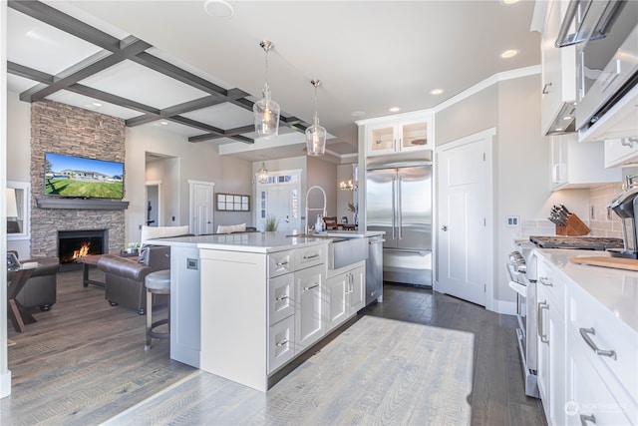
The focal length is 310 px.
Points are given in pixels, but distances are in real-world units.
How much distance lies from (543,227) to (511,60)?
5.96ft

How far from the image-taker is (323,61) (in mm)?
3305

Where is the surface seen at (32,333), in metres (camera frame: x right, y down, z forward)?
(-2.64, 1.11, 2.84)

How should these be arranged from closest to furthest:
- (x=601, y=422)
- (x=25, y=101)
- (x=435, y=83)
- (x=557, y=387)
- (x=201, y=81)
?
(x=601, y=422) < (x=557, y=387) < (x=435, y=83) < (x=201, y=81) < (x=25, y=101)

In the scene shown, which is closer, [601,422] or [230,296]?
[601,422]

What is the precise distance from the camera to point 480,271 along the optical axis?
3824mm

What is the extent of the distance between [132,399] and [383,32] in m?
3.36

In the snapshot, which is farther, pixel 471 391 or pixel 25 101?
pixel 25 101

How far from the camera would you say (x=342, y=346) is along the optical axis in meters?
2.60

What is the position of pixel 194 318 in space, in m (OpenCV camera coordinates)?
(-0.89, 0.76, 2.22)

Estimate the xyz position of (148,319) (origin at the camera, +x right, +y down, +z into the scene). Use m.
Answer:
(-1.41, 0.88, 2.54)

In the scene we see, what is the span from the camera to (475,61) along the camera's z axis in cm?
328

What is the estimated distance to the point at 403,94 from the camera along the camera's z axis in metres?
4.16

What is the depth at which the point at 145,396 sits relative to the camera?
73.5 inches

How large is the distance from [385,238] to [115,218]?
5.59 metres

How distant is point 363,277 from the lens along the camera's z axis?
11.3 ft

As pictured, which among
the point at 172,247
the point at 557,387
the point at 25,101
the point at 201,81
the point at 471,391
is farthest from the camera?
the point at 25,101

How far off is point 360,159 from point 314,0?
3.07 m

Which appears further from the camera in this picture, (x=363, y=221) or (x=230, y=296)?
(x=363, y=221)

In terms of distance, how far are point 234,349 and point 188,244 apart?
795 mm

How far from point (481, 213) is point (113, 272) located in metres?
4.53

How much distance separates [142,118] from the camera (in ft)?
20.9

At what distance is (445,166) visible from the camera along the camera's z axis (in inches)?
175
